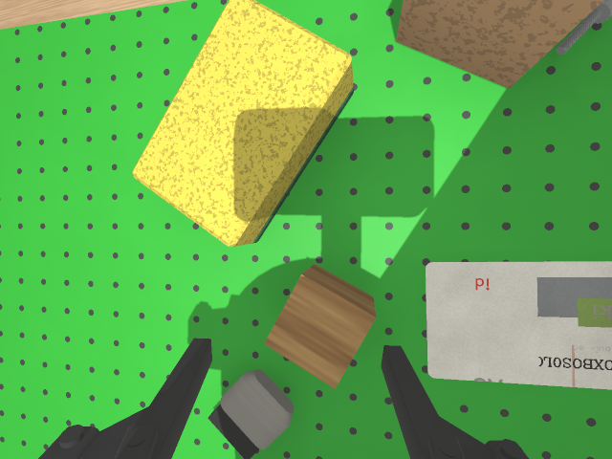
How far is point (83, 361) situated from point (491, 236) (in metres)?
0.23

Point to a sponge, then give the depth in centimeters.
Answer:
(246, 121), 12.2 centimeters

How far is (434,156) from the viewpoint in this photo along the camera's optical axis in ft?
0.45

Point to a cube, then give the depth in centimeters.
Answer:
(322,324), 11.6 centimeters

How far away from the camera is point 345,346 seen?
11.5cm

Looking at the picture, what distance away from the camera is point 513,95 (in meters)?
0.13

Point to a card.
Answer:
[520, 322]

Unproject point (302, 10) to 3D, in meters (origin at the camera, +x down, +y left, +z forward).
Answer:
(-0.109, 0.002, 0.149)

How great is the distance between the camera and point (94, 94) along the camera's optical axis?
0.564ft

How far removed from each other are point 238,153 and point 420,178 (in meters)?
0.08

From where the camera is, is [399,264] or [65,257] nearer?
[399,264]

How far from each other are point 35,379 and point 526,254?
0.915 feet

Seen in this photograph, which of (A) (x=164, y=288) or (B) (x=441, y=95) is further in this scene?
(A) (x=164, y=288)

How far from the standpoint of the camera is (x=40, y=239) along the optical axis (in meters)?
0.18

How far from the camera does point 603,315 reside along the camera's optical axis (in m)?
0.13

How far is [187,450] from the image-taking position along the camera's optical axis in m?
0.16

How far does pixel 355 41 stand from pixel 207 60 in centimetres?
7.1

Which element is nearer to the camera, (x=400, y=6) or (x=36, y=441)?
(x=400, y=6)

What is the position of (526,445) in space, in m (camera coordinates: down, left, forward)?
(0.096, -0.098, 0.133)

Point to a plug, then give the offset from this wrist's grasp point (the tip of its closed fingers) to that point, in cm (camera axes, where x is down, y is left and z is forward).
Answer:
[252,413], offset (4.4, 2.3, 3.6)

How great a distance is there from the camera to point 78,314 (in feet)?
0.58

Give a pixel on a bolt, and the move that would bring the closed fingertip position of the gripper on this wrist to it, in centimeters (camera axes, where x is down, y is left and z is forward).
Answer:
(586, 24), offset (-12.8, -11.6, 1.2)
